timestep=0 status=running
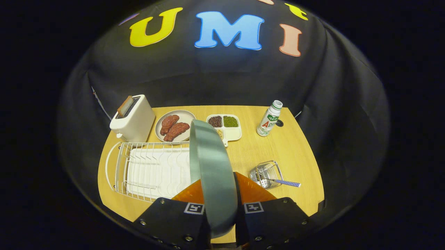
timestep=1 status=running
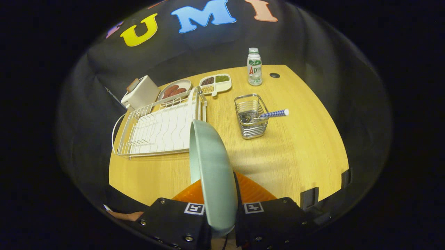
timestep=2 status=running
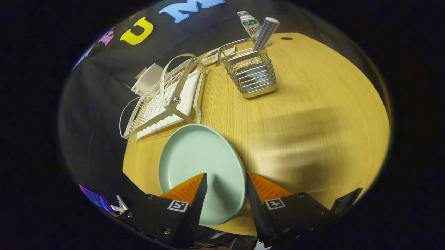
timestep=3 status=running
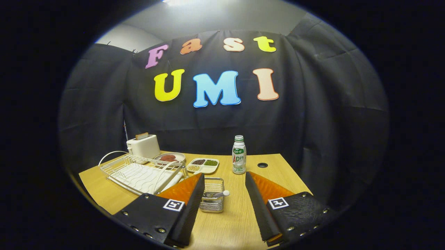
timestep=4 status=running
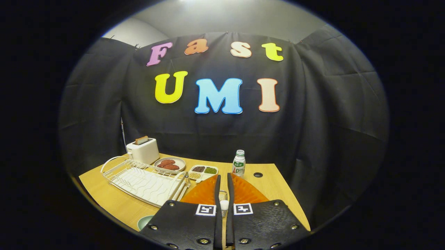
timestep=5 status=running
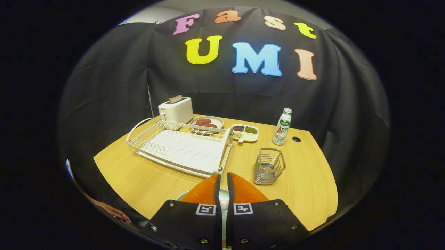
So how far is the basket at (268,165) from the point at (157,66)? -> 1.180 m
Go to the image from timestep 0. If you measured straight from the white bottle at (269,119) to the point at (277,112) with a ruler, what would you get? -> 0.046 m
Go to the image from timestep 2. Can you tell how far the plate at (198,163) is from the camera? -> 0.187 m
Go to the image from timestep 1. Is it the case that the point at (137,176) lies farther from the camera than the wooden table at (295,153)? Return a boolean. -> true
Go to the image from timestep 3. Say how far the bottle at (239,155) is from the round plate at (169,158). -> 0.430 m
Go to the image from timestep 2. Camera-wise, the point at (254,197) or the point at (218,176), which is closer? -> the point at (254,197)
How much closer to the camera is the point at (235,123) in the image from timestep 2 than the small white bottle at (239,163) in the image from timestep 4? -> 0.278 m
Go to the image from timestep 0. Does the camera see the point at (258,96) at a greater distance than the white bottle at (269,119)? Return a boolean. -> true
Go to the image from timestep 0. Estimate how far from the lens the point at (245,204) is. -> 0.064 m
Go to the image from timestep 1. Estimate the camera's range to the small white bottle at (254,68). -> 0.364 m
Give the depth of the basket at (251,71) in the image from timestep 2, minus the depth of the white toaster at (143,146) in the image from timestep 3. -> -0.367 m
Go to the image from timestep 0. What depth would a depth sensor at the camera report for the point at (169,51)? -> 0.379 m
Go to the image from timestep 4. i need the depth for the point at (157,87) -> 0.767 m
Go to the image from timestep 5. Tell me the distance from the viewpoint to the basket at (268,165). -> 0.348 m
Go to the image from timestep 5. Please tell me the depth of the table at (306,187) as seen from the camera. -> 0.259 m
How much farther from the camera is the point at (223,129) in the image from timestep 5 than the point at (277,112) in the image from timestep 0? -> 0.088 m
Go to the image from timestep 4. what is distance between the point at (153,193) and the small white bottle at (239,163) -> 0.410 m
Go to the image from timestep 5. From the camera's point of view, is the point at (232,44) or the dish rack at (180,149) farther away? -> the point at (232,44)
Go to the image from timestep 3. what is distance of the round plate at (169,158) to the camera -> 0.609 m
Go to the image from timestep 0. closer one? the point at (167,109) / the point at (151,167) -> the point at (151,167)
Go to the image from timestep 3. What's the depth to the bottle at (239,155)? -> 0.453 m
